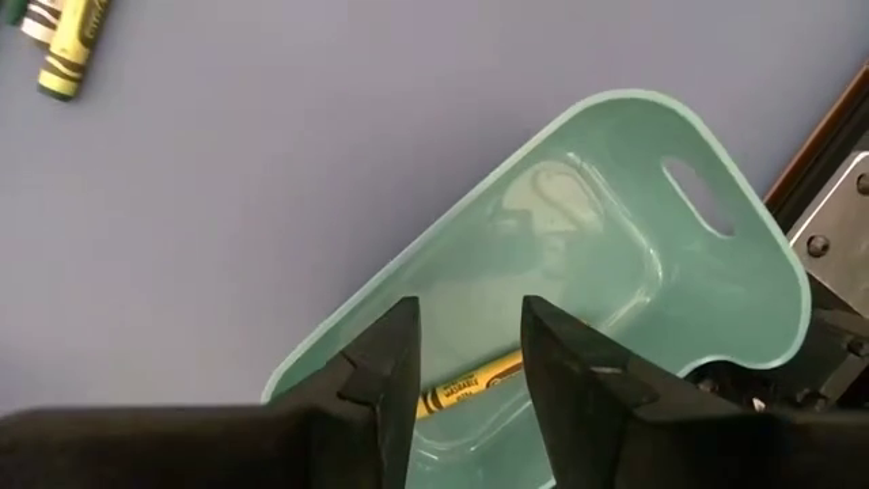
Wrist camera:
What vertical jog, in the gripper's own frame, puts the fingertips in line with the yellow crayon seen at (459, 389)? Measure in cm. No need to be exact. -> Down 6 centimeters
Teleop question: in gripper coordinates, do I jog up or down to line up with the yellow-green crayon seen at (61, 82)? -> Up
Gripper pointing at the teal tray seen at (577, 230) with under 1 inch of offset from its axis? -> No
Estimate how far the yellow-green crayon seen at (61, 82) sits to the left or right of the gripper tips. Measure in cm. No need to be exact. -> Left 13 centimeters
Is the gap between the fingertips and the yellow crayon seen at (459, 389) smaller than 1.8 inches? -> No
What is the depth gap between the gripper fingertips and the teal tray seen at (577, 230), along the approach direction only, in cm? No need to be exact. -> Roughly 7 centimeters
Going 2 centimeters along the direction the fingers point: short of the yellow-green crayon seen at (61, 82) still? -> Yes
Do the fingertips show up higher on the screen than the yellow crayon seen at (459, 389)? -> Yes
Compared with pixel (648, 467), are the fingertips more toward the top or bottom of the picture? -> Top
